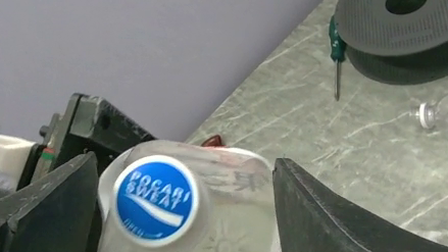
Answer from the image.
Question: Quick check: is the blue cap located at 154,188 less than 50 mm wide?
A. Yes B. No
Answer: A. Yes

Question: what move in the camera's directions, left/right, up/down and forward/back, gets the bottle located at 190,234 to where the blue cap located at 154,188 is?
Answer: left: 11 mm, up: 14 mm and forward: 2 mm

